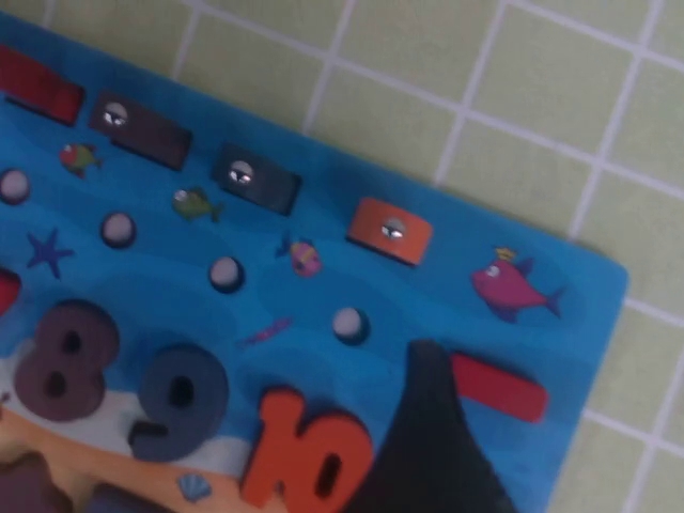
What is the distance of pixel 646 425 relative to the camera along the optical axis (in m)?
0.219

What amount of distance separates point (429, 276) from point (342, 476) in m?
0.072

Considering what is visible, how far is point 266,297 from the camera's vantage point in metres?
0.222

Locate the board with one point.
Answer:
(428, 294)

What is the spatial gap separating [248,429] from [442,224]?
9.6cm

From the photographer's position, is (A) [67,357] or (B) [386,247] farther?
(A) [67,357]

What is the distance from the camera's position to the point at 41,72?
0.206 m

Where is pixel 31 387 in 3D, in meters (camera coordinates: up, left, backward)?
(-0.042, 0.103, -0.222)

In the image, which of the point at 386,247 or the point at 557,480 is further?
the point at 557,480

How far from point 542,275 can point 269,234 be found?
0.093 meters

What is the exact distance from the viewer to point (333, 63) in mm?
227

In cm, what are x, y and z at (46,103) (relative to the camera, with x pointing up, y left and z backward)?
(5.3, 9.4, -21.3)

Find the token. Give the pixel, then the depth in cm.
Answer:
(392, 229), 19.9 cm

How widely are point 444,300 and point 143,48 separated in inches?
5.43

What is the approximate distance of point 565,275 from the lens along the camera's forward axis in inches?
8.50

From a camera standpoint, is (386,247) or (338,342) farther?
(338,342)

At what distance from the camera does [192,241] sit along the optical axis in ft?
0.735

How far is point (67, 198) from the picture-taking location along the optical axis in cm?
22.7

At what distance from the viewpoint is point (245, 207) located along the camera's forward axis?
0.222 m
